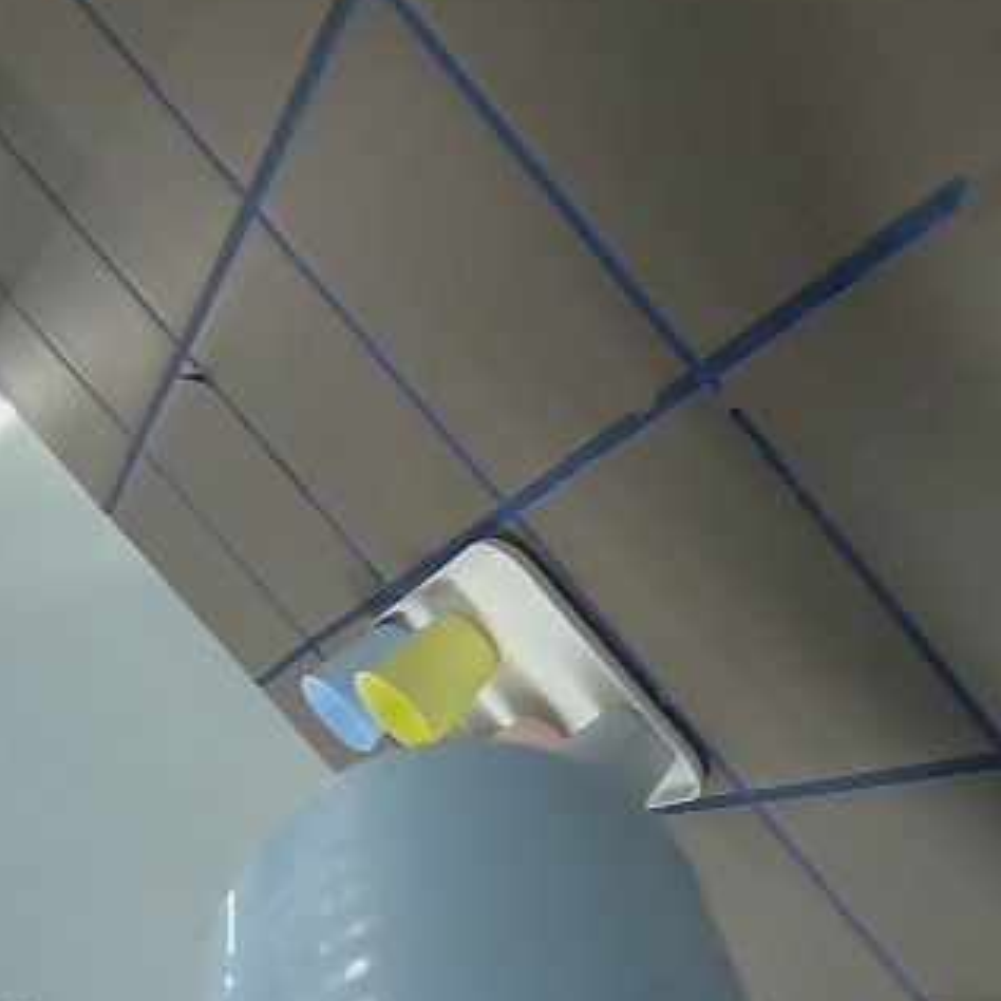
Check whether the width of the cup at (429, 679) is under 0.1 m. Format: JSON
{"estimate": true}
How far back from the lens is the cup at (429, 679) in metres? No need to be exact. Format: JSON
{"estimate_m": 1.04}
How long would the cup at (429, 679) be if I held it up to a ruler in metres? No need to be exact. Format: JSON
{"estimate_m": 0.10}
